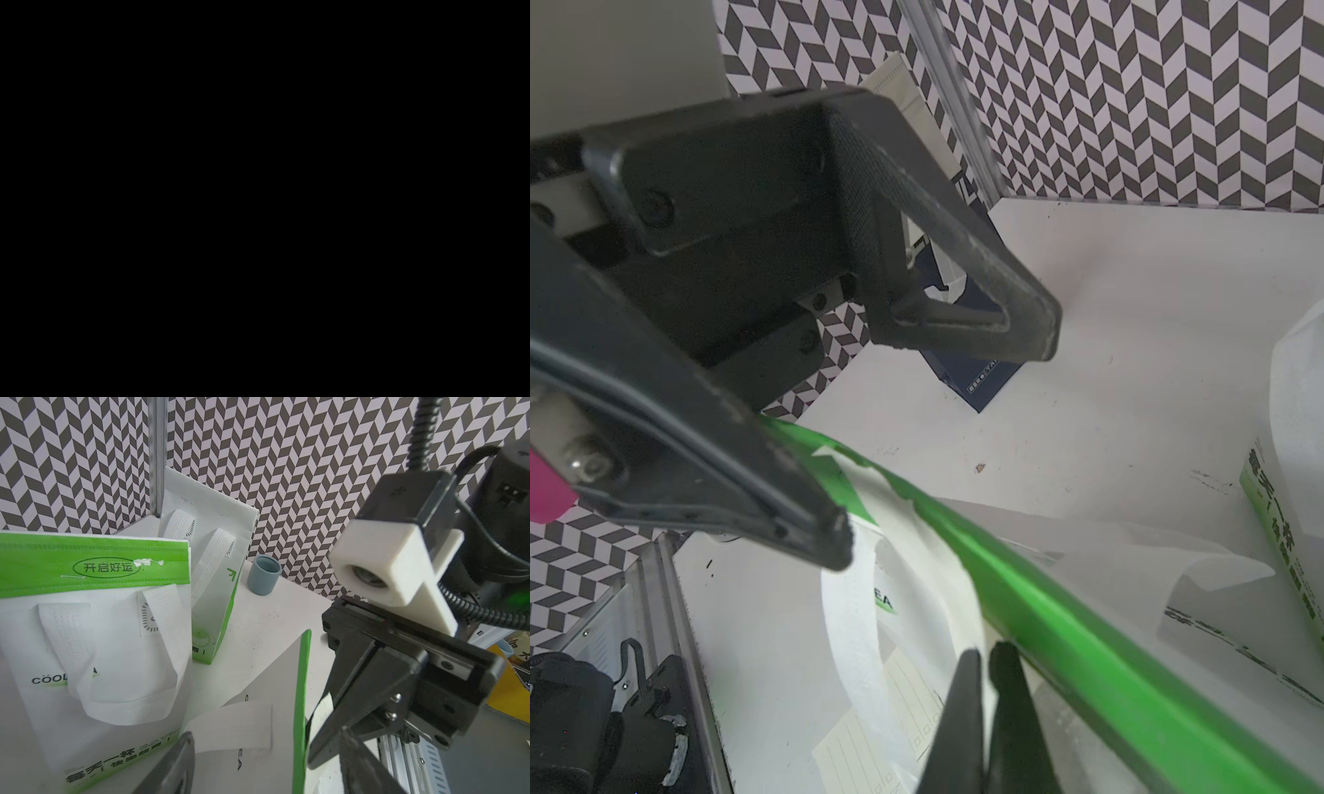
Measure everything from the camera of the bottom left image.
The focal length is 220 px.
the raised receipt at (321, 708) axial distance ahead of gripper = 2.7 centimeters.
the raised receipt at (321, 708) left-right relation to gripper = Right.
